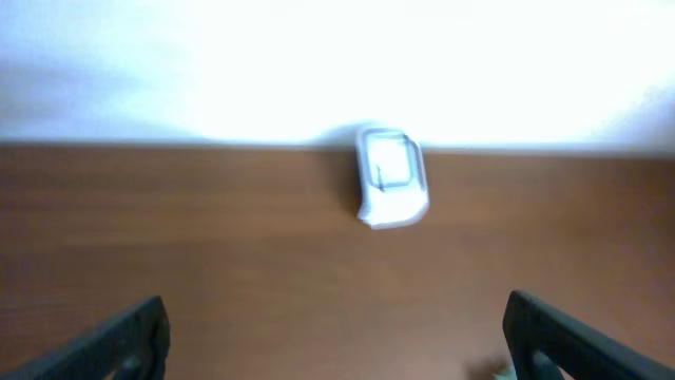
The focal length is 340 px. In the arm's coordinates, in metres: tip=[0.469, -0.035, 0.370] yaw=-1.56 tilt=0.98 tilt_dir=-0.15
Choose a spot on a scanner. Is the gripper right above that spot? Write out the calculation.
Scanner: pixel (392, 190)
Spot straight below the gripper: (265, 364)
Gap right in the picture ≈ 0.154 m
Gap up in the picture ≈ 0.227 m
Picture right, in the arm's axes = (cos(yaw), sin(yaw)) = (cos(-1.56), sin(-1.56)) = (0.011, -1.000)
Picture up, in the arm's axes = (-sin(yaw), cos(yaw)) = (1.000, 0.011)
Move = gap right × picture right + gap up × picture up = 0.154 × (0.011, -1.000) + 0.227 × (1.000, 0.011) = (0.229, -0.152) m
Goal = tip + move = (0.469, -0.035) + (0.229, -0.152) = (0.698, -0.187) m
Length of the move = √(0.229² + (-0.152)²) = 0.275 m
Lined up (within 0.02 m)? 0.275 ≥ 0.02, so no
